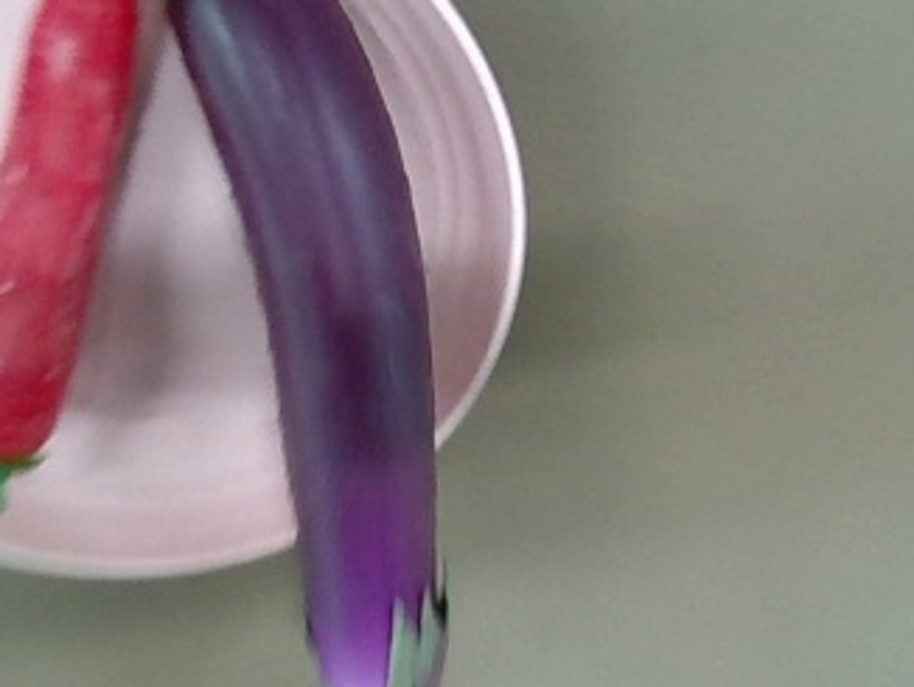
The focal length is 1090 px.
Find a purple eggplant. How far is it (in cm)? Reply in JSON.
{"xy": [276, 63], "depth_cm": 22.7}
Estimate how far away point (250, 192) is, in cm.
23.6
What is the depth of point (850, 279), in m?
0.346
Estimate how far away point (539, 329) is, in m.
0.330
